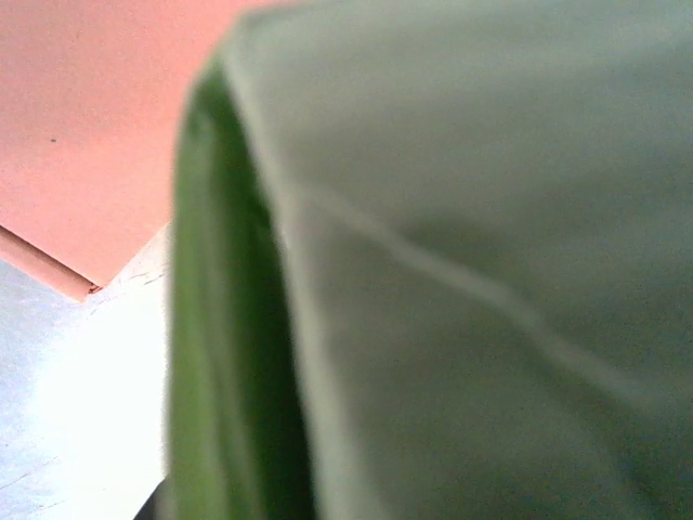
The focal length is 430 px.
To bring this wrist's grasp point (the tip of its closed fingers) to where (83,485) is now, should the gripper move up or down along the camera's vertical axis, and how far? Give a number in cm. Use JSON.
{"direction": "down", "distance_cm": 7.1}

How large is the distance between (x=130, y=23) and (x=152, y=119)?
0.025m

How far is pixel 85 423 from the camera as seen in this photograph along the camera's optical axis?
189mm

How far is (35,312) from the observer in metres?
0.164

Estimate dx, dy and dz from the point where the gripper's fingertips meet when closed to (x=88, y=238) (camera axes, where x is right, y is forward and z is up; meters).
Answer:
(-0.077, 0.034, 0.042)

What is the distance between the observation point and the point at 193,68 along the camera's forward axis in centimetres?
12.6

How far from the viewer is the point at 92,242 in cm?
12.8

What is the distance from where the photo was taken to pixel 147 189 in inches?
5.14

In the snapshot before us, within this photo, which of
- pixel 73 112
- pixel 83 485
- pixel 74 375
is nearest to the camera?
pixel 73 112

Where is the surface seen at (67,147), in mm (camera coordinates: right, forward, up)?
(-75, 116, 31)

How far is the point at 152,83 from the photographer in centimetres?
12.1

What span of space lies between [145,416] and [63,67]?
0.518 ft

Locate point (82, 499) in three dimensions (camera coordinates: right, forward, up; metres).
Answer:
(-0.124, 0.202, -0.114)

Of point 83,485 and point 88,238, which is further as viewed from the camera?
point 83,485

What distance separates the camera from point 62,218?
0.122 meters

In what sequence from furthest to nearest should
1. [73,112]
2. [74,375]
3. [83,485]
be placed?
1. [83,485]
2. [74,375]
3. [73,112]

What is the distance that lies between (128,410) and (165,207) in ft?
0.378

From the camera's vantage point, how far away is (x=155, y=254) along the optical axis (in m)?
0.179

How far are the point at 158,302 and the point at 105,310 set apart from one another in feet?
0.069

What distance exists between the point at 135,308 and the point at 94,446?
0.235ft

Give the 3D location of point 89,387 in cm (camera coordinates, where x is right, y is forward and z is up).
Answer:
(-11.0, 18.4, -5.5)

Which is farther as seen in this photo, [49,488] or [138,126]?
[49,488]

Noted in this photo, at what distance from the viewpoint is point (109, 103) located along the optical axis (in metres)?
0.118

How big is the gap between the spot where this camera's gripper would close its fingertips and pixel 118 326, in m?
0.132

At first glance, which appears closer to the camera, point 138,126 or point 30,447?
point 138,126
